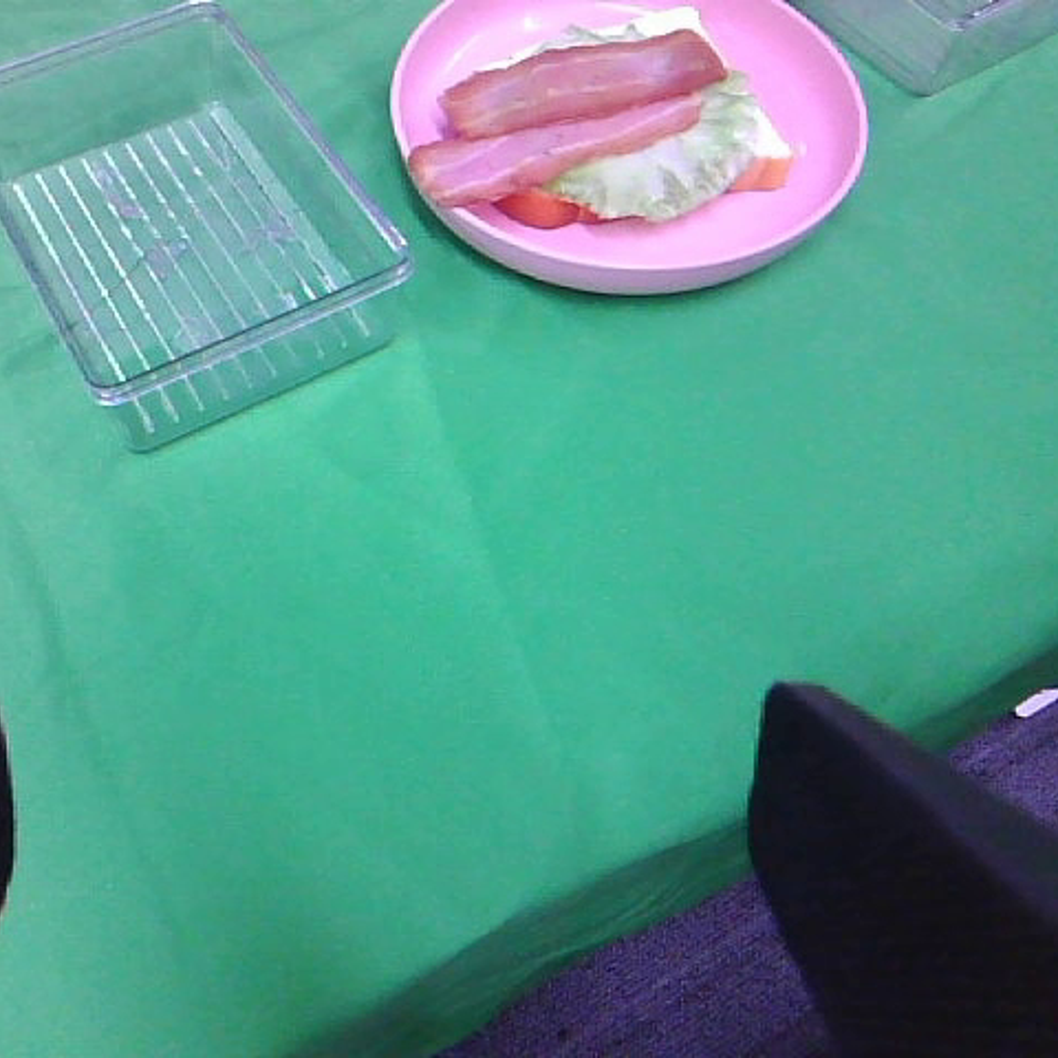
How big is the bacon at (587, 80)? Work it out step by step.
Physical size ≈ 12.6 cm
Edge pixels: (442, 107), (718, 56)
Size in pixels = sqrt((718 - 442)^2 + (107 - 56)^2) = 281 px
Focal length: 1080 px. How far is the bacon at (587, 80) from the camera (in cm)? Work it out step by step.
Depth = focal length * physical size / size in pixels = 1080 * 12.6 / 281 = 48.4 cm
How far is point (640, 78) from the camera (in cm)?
49.3
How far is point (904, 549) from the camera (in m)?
0.403
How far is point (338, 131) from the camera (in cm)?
52.5
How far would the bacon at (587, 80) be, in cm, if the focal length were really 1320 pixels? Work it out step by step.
Depth = focal length * physical size / size in pixels = 1320 * 12.6 / 281 = 59.2 cm
